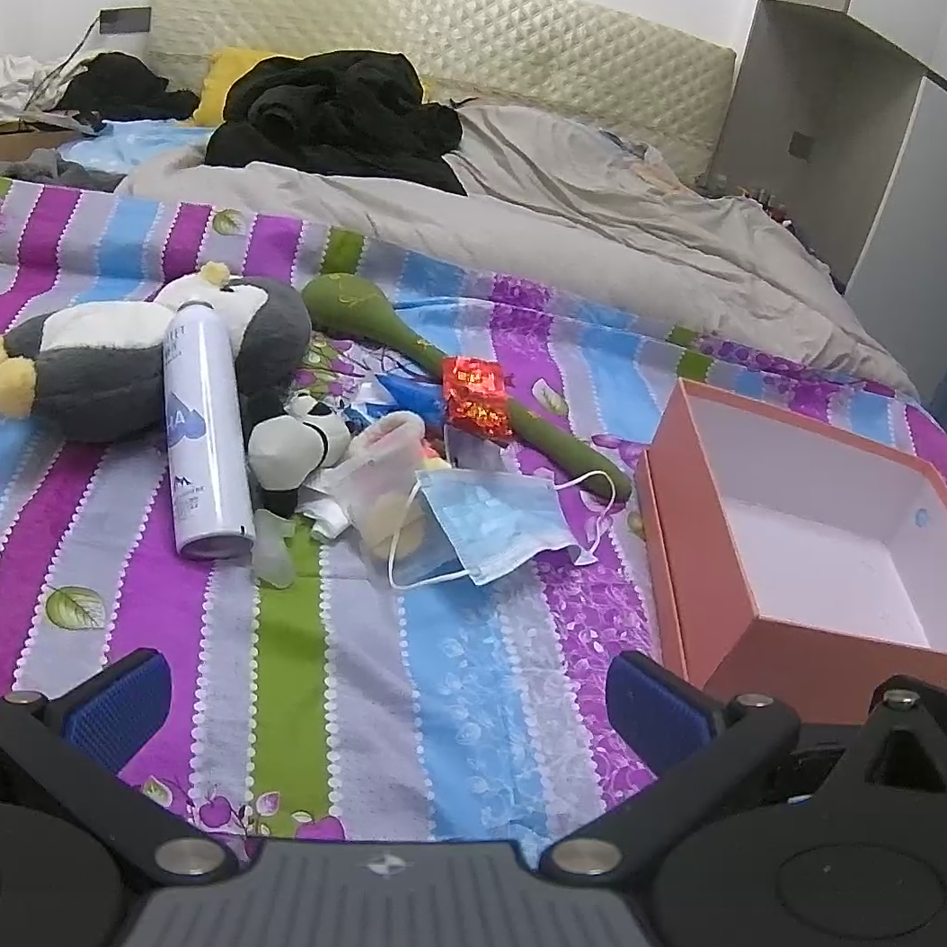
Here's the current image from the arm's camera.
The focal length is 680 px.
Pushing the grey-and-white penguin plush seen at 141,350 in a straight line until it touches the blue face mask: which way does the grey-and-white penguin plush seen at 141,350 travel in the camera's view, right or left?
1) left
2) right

2

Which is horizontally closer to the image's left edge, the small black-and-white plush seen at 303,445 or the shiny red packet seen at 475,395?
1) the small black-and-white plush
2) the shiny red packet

1

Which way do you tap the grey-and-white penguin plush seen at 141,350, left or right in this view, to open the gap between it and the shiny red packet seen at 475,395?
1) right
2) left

2

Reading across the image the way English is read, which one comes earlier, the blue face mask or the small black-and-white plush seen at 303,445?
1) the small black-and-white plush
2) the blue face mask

1

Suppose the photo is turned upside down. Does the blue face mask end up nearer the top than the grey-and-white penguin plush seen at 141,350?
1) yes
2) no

1

